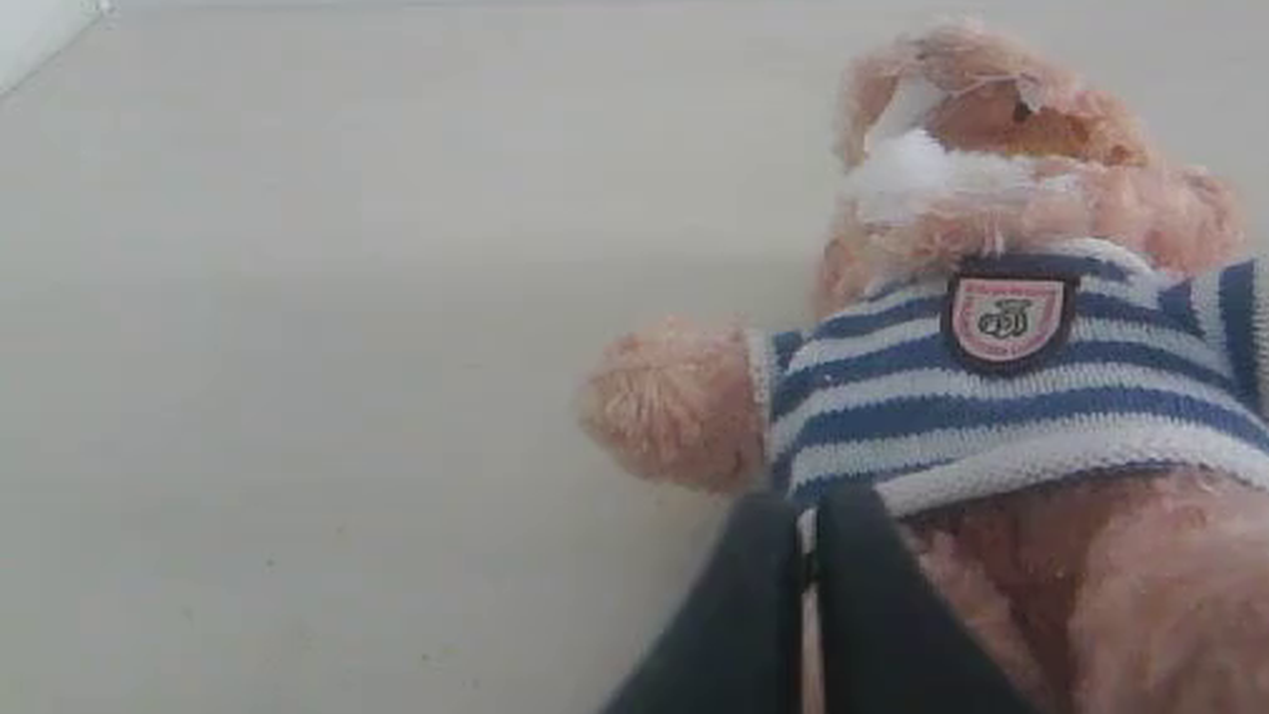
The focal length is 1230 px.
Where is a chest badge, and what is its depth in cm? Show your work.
Location: (1008, 323)
Opposite edges: (945, 320), (1068, 325)
Span in pixels = √((1068 - 945)² + (325 - 320)²) = 123 px
True span ≈ 2.9 cm
Distance = focal length × true span / span in pixels = 1230 × 2.9 / 123 = 29.0 cm
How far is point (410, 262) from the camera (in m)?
0.48
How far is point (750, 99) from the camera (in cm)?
58.5
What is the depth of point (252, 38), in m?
0.66
